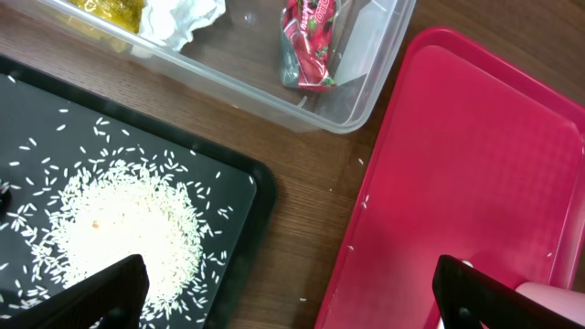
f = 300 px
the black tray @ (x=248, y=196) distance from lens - 26.2 centimetres
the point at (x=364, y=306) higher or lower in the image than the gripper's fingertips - lower
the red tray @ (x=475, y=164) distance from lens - 32.9 centimetres
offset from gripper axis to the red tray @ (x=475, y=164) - right 20.4 centimetres, down 7.2 centimetres
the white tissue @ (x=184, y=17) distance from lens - 22.1 centimetres
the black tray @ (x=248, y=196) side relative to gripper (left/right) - left
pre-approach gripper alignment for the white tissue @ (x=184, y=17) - left 8.1 centimetres, up 7.5 centimetres
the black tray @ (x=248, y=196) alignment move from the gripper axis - left 3.9 centimetres, down 6.7 centimetres
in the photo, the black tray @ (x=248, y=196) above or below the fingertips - above
